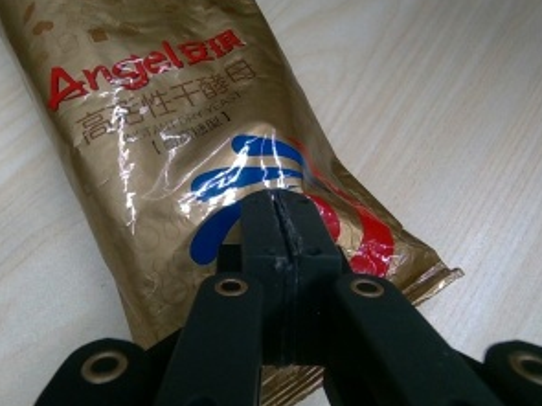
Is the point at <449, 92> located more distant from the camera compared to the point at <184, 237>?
yes

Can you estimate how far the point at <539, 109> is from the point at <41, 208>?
7.8 inches

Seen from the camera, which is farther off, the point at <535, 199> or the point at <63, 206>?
the point at <535, 199>

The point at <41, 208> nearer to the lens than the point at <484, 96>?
yes

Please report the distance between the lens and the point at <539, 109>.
6.8 inches

